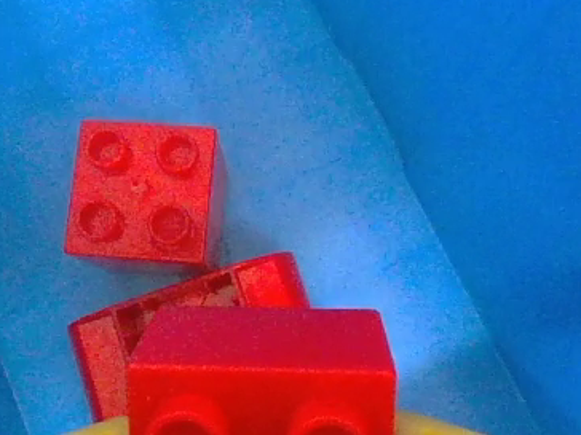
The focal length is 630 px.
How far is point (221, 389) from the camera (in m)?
0.071
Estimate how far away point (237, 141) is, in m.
0.181
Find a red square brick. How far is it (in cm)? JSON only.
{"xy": [262, 387], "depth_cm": 7.1}
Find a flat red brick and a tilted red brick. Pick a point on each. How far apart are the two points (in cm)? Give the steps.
Flat red brick: pixel (141, 192), depth ≈ 14.2 cm
Tilted red brick: pixel (102, 352), depth ≈ 14.7 cm
Difference in the image plane ≈ 3.9 cm
Depth difference = 14.7 − 14.2 = 0.5 cm
Straight-line distance = √(difference in the image plane² + depth difference²) = √(3.9² + 0.5²) = 3.9 cm
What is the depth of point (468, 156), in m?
0.136
